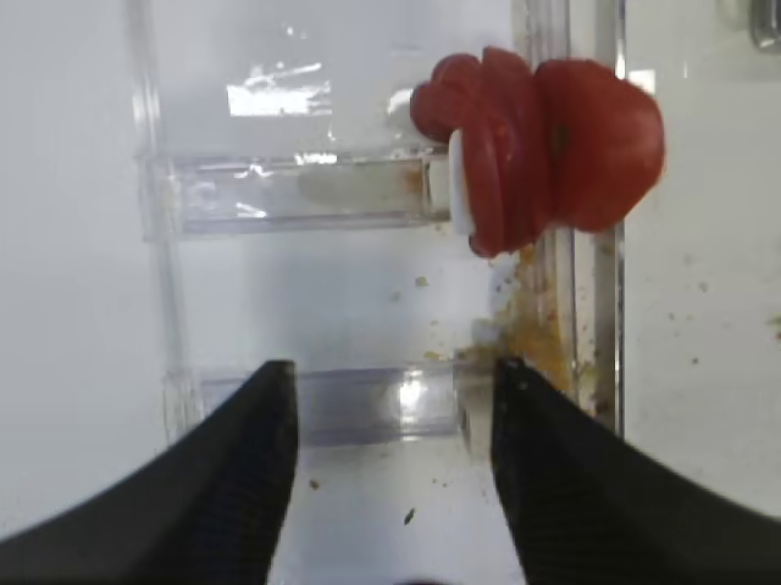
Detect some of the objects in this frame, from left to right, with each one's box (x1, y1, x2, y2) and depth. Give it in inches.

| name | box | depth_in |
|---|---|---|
| clear plastic tray | [127, 0, 593, 444] | 10.5 |
| red tomato piece | [410, 83, 469, 144] | 8.7 |
| red tomato piece | [431, 54, 481, 95] | 8.4 |
| red tomato piece | [462, 107, 505, 257] | 8.2 |
| red tomato piece | [480, 90, 528, 251] | 8.1 |
| red tomato piece | [482, 48, 554, 250] | 8.3 |
| red tomato piece | [534, 60, 665, 233] | 7.6 |

